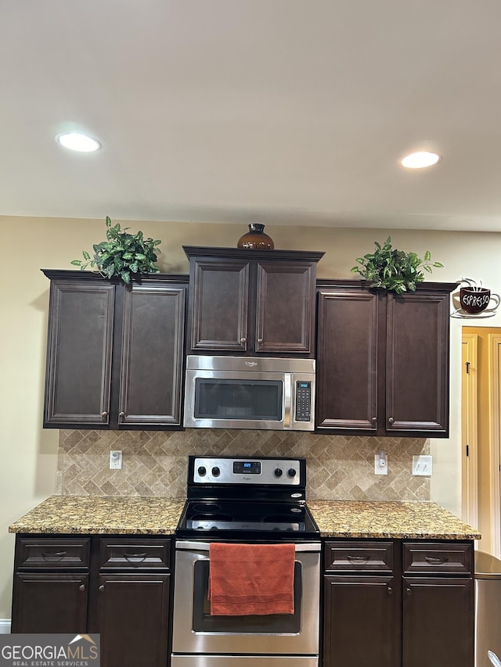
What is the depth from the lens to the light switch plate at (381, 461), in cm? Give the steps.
Edges: (381, 451), (381, 475)
True size across the view ≈ 15.3 cm
Apparent size = 475 - 451 = 24 px
Focal length ≈ 500 px
Depth = focal length · true size / apparent size = 500 · 15.3 / 24 = 318.8 cm
